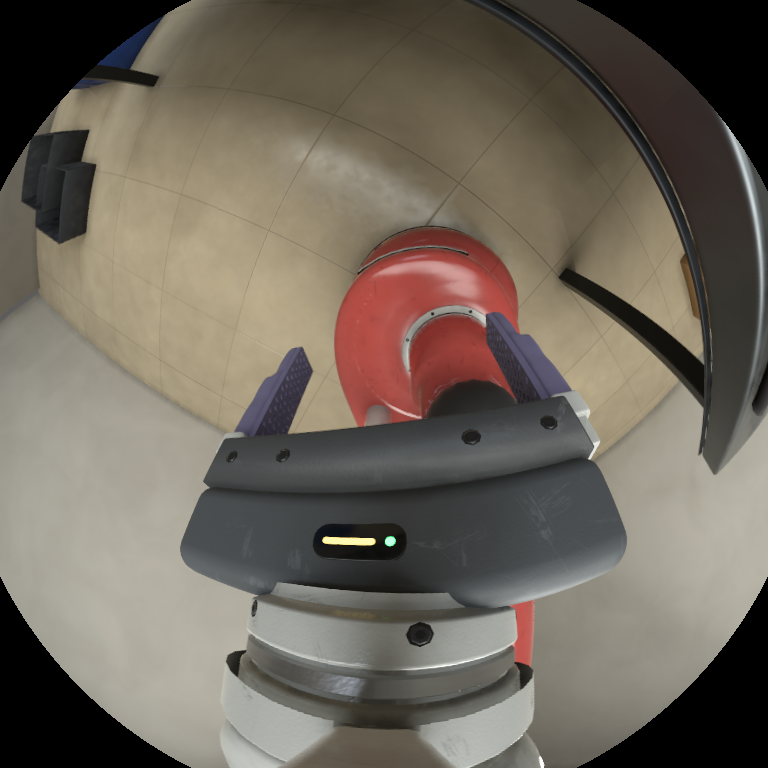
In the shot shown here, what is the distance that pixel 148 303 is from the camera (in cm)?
75.8

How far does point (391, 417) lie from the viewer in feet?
1.68

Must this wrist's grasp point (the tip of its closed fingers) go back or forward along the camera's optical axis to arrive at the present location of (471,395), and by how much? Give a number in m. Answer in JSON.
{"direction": "forward", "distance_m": 0.099}

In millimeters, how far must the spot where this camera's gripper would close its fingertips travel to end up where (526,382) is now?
82

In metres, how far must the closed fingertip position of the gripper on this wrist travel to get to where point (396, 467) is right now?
0.10

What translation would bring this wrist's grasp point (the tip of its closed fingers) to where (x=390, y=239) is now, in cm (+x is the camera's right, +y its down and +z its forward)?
(1.0, -32.6, 41.1)

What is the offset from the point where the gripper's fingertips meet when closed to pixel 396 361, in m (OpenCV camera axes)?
(0.016, -0.014, 0.290)

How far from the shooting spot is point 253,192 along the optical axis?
0.55 meters

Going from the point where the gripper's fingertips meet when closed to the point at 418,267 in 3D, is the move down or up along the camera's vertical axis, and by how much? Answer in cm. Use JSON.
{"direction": "up", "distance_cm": 14.3}

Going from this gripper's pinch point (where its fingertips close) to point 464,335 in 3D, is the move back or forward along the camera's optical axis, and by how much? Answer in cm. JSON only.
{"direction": "forward", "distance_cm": 17.3}

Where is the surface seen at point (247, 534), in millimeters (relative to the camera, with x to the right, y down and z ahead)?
(-32, 35, 48)

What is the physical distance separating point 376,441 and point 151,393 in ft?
5.40

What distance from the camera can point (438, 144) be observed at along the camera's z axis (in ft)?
1.54

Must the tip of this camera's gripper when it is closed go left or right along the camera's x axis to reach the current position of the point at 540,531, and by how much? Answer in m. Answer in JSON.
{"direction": "right", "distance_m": 0.023}

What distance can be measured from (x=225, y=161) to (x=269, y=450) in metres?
0.92

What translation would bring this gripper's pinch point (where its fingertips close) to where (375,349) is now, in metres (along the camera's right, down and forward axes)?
(-0.020, -0.033, 0.278)

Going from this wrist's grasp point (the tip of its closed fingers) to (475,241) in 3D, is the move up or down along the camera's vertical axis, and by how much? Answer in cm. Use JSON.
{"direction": "up", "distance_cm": 31.0}

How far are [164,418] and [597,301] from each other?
1.86 metres

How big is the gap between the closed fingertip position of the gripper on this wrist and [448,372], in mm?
179

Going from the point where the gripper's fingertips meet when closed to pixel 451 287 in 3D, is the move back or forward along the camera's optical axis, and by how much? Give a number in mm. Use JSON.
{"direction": "forward", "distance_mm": 205}
